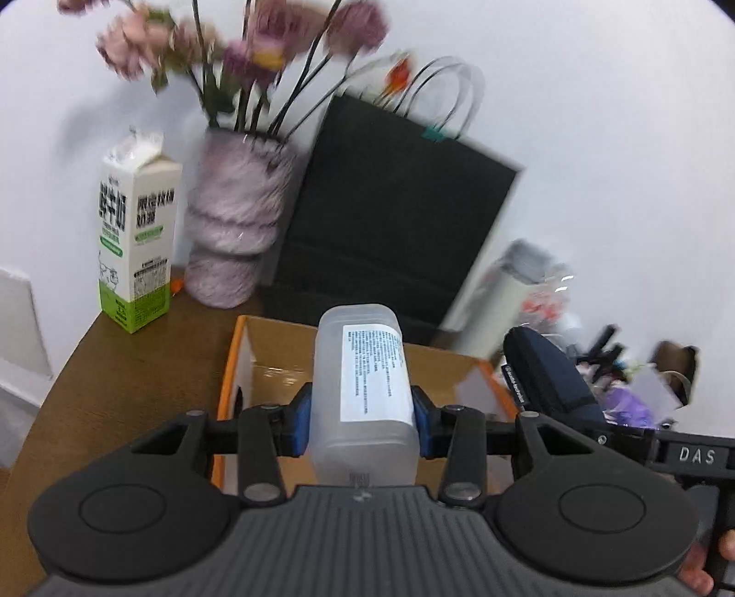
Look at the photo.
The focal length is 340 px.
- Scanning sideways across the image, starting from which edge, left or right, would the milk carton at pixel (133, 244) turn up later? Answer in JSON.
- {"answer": "right"}
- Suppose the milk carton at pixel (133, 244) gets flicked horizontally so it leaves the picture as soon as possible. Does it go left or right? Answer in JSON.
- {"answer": "left"}
